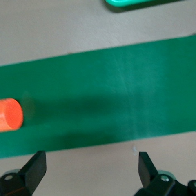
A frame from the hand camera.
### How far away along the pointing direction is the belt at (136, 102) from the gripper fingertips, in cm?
Still 8.4 centimetres.

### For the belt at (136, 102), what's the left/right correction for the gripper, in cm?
Roughly 6.1 centimetres to the right.

